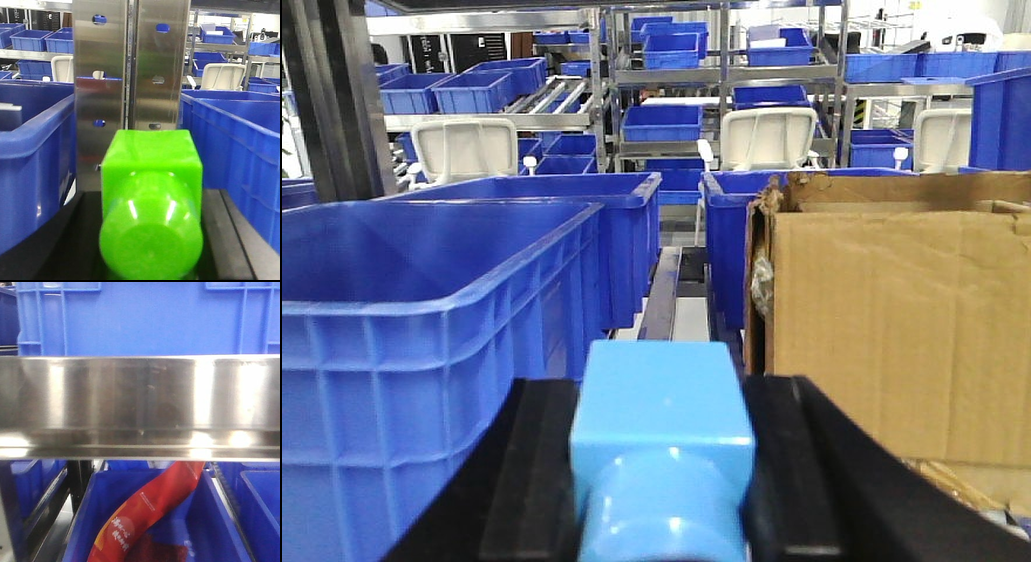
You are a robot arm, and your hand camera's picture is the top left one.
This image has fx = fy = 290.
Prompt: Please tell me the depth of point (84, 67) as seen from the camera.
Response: 10.4 in

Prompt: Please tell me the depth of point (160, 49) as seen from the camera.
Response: 10.5 in

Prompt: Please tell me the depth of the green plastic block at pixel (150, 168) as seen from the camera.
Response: 3.5 in

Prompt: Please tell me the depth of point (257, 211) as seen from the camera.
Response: 12.4 in

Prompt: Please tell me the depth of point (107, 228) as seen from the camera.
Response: 3.2 in

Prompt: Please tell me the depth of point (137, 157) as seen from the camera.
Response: 3.5 in

